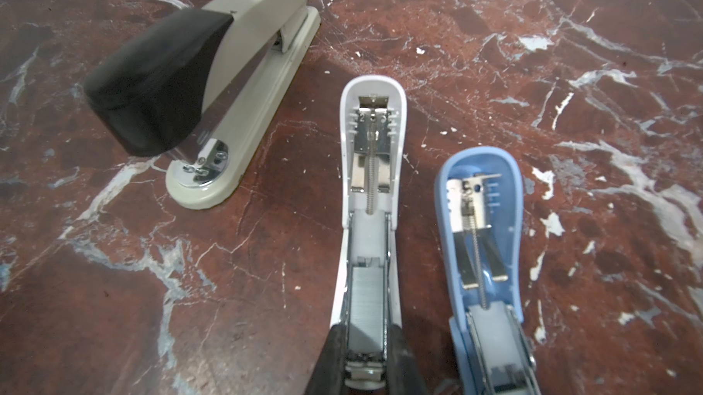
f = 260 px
If I'm the end effector, what's the offset to the white small stapler at pixel <186, 92> from my fingertips? Tell me briefly.
Approximately 67 millimeters to the left, 72 millimeters up and 46 millimeters forward.
